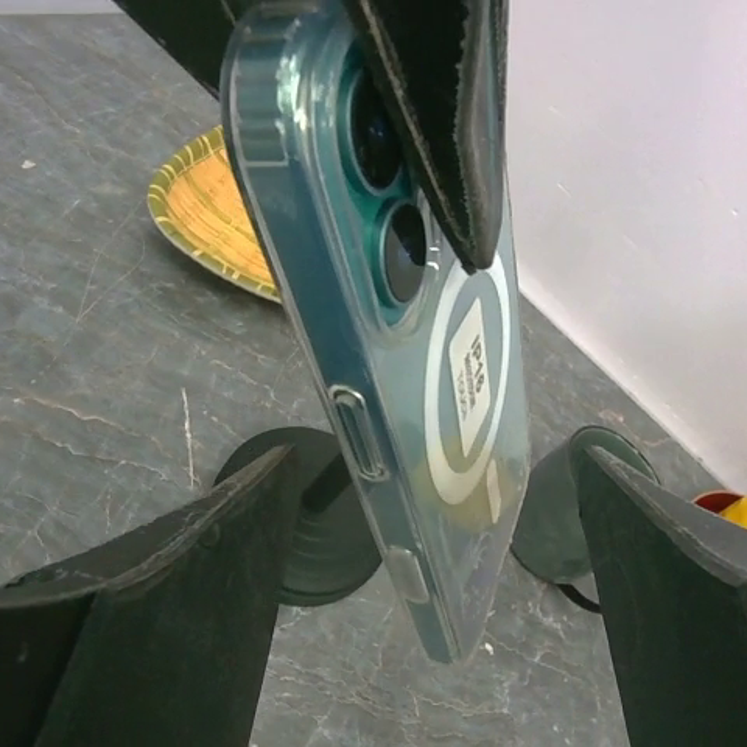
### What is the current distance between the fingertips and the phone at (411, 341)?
0.054 m.

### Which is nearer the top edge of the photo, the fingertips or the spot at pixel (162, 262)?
The spot at pixel (162, 262).

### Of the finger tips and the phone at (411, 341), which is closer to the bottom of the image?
The finger tips.

